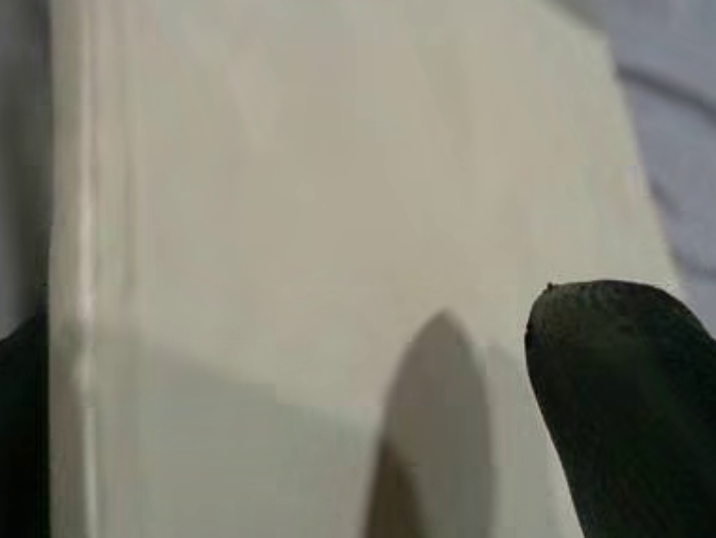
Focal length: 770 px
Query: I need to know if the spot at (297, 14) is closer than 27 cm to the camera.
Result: yep
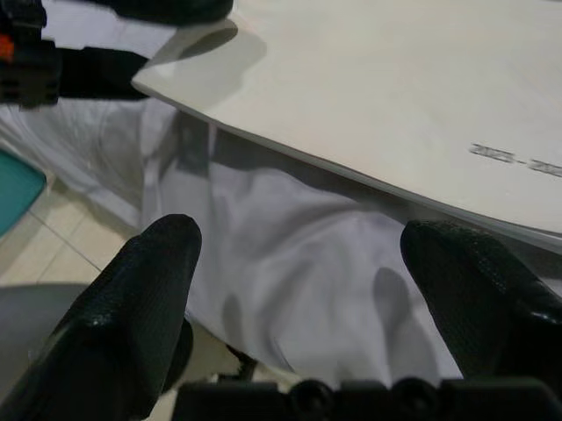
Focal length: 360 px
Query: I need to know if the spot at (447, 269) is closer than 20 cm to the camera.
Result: yep
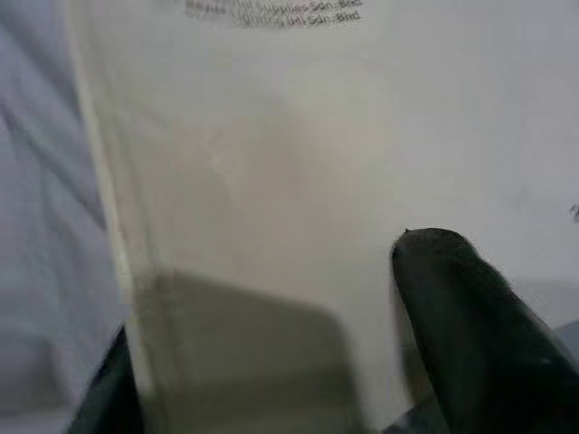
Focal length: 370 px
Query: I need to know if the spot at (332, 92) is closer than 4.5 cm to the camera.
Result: nope
